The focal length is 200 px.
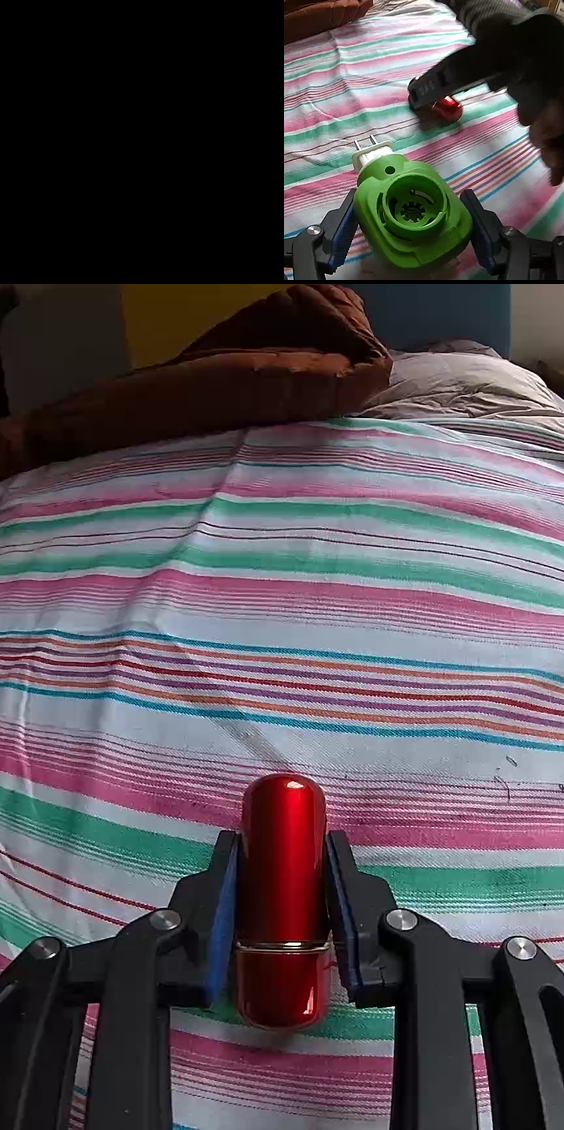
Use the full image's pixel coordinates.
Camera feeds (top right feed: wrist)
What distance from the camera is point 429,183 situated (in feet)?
0.294

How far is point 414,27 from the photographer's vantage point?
37.0 centimetres

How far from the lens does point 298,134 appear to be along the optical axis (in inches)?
6.72

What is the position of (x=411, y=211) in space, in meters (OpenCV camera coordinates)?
(-0.006, 0.034, 0.089)

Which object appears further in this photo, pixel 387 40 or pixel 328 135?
pixel 387 40

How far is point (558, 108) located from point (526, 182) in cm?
10.3

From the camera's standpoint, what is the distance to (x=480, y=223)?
0.082 meters

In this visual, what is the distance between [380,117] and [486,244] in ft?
0.529

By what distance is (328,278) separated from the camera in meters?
0.096

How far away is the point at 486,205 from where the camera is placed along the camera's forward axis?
150mm

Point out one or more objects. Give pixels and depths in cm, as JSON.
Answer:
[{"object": "red tube", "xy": [448, 108], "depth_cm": 19.8}, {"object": "brown quilt", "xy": [304, 10], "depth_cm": 28.5}, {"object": "striped bed sheet", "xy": [314, 115], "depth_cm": 18.9}]

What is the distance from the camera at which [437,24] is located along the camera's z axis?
401mm

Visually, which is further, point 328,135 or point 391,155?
point 328,135

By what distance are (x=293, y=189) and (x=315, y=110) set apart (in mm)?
97

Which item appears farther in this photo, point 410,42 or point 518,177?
point 410,42

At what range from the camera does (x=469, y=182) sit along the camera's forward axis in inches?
6.39

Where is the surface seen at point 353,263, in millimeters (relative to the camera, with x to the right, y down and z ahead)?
(-47, 85, 108)

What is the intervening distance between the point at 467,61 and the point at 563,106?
0.198 ft
